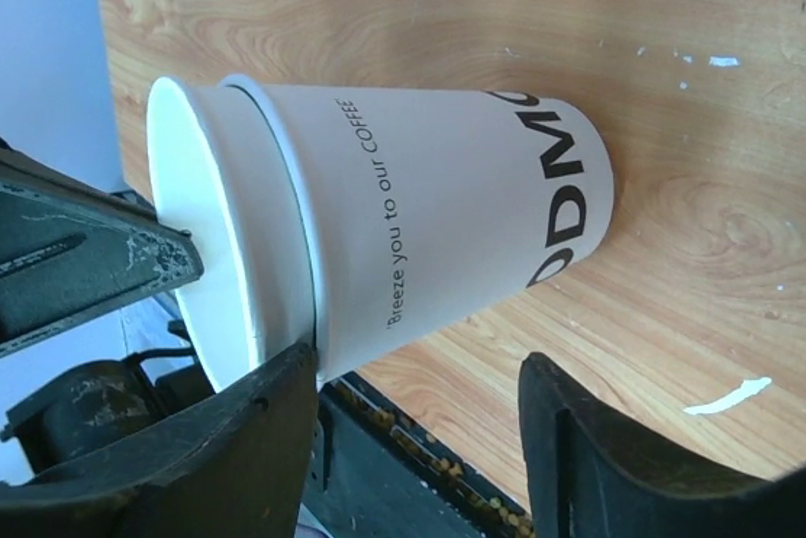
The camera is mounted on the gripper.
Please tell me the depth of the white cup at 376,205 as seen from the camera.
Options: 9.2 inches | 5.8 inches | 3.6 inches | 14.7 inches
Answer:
5.8 inches
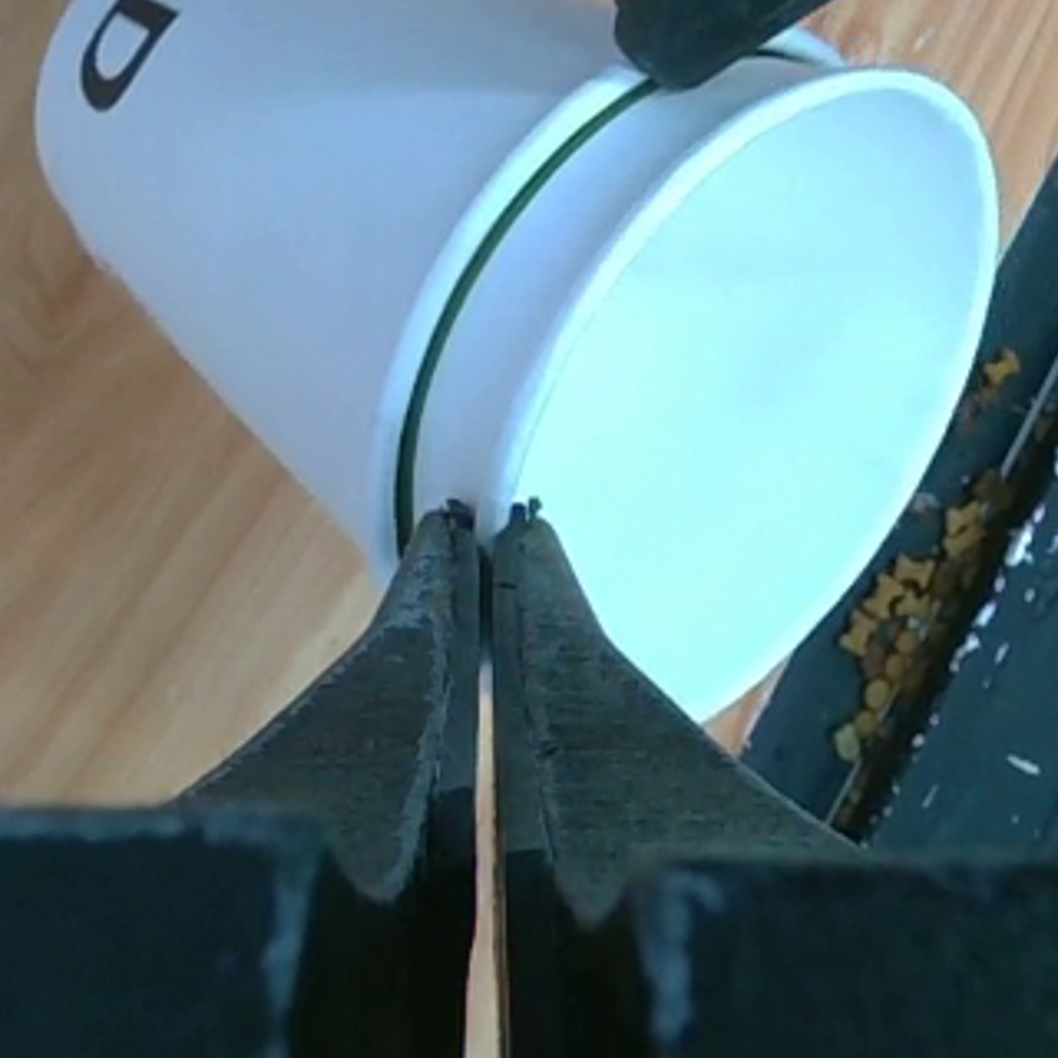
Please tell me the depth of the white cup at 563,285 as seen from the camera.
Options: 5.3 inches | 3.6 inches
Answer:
5.3 inches
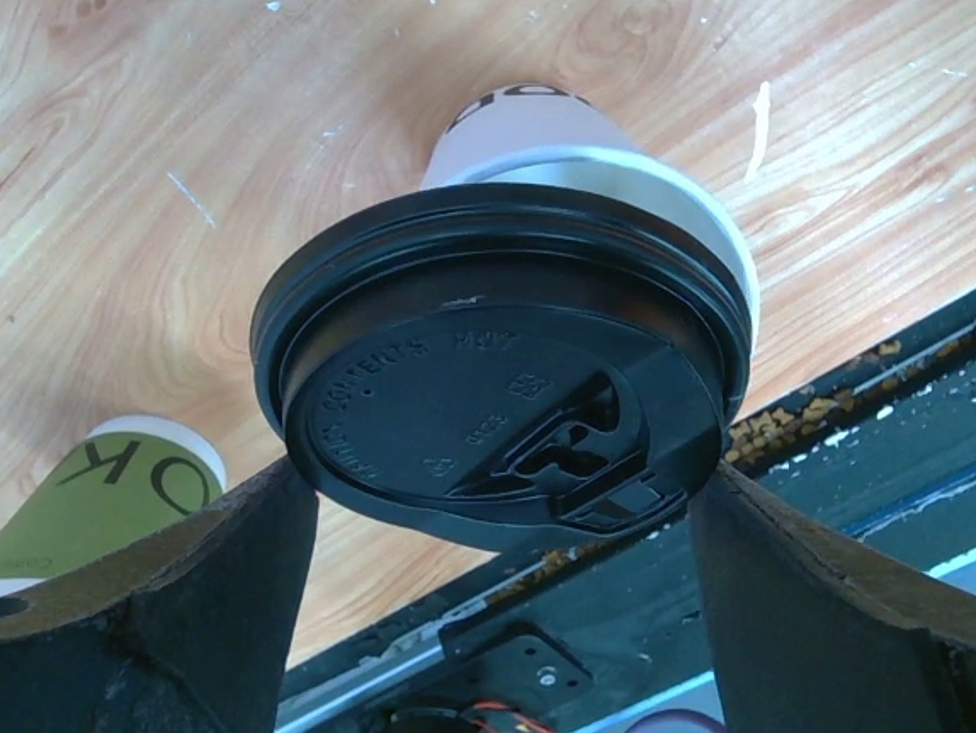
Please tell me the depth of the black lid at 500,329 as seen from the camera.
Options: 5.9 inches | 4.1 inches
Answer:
4.1 inches
